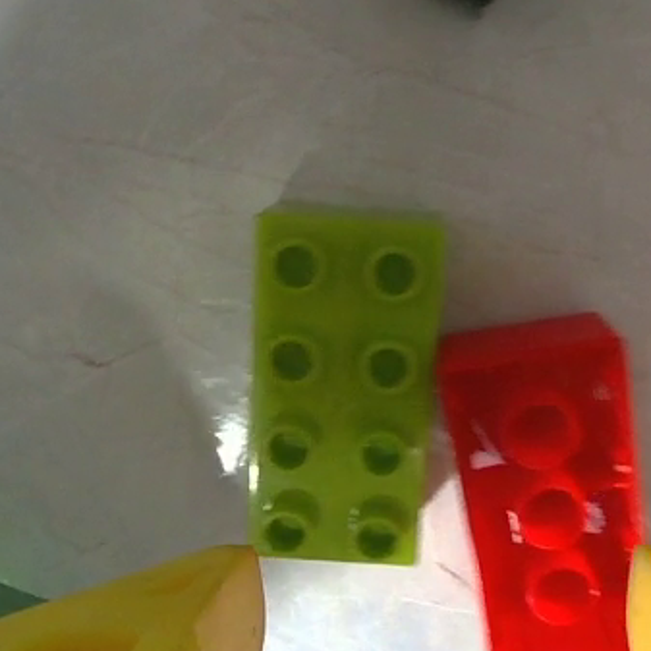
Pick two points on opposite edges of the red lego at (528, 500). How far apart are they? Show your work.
Actual size ≈ 3.1 cm
Edge pixels: (465, 510), (635, 484)
Size in pixels = √((635 - 465)² + (510 - 484)²) = 172 px
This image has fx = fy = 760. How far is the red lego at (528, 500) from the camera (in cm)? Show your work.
Distance = focal length × actual size / size in pixels = 760 × 3.1 / 172 = 13.7 cm
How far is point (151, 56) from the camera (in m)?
0.137
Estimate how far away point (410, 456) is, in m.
0.135
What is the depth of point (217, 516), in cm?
15.8
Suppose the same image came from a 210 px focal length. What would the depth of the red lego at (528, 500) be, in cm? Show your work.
Distance = focal length × actual size / size in pixels = 210 × 3.1 / 172 = 3.8 cm
